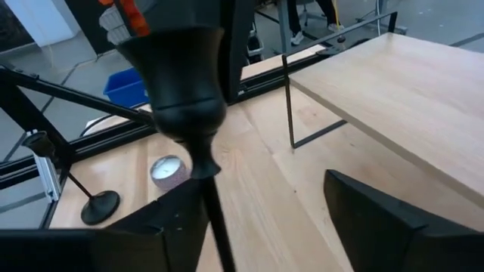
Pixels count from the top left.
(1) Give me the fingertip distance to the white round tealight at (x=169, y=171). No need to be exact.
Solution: ~349 mm.
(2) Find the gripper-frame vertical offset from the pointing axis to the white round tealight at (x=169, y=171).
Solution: Down: 151 mm.
